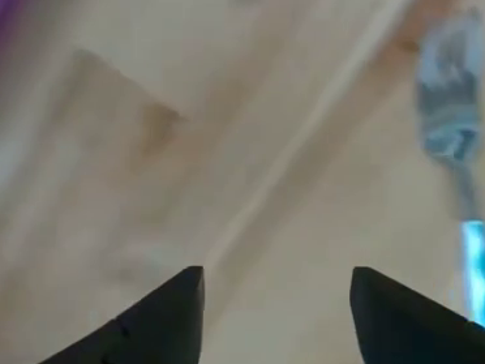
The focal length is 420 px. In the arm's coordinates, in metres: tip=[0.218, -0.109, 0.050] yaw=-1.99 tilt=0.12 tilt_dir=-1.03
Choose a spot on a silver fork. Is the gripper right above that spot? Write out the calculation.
Silver fork: pixel (449, 73)
Going straight down, the gripper lands at: (261, 218)
Offset right in the picture ~ 0.075 m
Offset up in the picture ~ 0.058 m
Picture right, in the arm's axes = (cos(yaw), sin(yaw)) = (cos(-1.99), sin(-1.99)) = (-0.407, -0.913)
Picture up, in the arm's axes = (-sin(yaw), cos(yaw)) = (0.913, -0.407)
Move = offset right * picture right + offset up * picture up = 0.075 * (-0.407, -0.913) + 0.058 * (0.913, -0.407) = (0.022, -0.092) m
Target = tip + move = (0.218, -0.109) + (0.022, -0.092) = (0.240, -0.201) m
Distance to move = sqrt(0.022**2 + (-0.092)**2) = 0.095 m
Lined up (within 0.02 m)? 0.095 >= 0.02, so no
